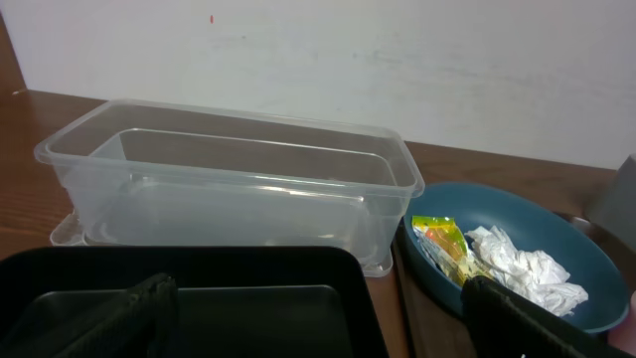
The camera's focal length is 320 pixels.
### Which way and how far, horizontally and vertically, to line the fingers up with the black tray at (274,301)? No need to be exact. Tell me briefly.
Move the gripper 2 in left and 6 in down.

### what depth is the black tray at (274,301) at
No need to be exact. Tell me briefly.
The depth is 11 in.

